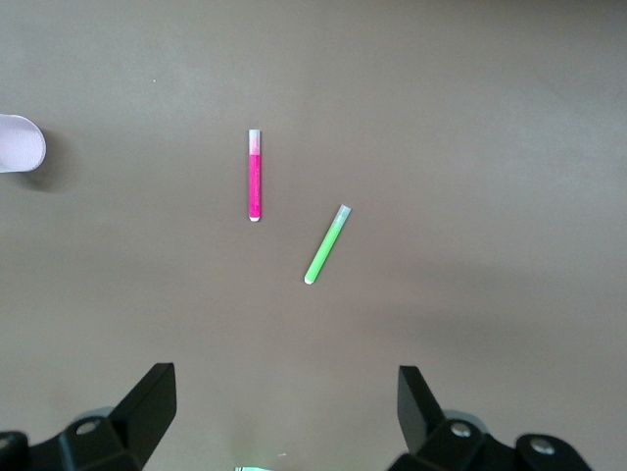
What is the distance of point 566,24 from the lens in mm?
505

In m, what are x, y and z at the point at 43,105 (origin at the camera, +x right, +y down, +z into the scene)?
(-0.400, -0.193, 0.552)

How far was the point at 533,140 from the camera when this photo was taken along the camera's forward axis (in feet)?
1.763

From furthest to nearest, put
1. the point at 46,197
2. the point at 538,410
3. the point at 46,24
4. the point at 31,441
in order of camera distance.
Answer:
the point at 31,441 → the point at 538,410 → the point at 46,197 → the point at 46,24

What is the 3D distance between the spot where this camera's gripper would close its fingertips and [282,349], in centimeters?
47.6

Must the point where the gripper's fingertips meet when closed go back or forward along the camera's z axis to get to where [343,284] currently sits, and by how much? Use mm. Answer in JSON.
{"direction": "forward", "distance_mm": 429}

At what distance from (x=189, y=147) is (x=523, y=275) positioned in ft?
1.773

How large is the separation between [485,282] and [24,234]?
0.727 metres

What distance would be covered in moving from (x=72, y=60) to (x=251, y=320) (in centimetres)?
46.3

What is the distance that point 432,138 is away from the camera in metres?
0.542

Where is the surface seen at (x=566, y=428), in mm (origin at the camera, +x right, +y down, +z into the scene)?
(422, 322, 632)

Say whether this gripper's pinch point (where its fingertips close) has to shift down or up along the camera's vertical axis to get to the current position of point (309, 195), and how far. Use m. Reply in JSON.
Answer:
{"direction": "up", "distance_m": 0.121}

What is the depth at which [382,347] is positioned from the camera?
613mm

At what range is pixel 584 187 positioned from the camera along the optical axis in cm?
54.9

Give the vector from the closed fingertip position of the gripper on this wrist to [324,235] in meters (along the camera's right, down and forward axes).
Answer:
(0.024, -0.061, 0.414)

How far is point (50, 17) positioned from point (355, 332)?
638 mm

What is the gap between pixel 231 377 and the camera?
24.99 inches

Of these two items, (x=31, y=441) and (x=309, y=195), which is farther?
(x=31, y=441)

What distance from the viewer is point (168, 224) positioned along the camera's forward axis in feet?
1.912

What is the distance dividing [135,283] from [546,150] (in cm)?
65.4

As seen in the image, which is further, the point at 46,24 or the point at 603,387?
the point at 603,387

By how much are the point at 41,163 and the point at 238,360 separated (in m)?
0.432

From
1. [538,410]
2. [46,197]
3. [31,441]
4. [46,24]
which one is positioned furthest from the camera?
[31,441]

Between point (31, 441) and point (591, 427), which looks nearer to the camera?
point (591, 427)

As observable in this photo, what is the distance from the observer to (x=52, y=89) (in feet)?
1.793

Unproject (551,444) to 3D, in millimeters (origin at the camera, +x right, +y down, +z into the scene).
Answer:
(59, 53, 95)

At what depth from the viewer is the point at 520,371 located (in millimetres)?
613
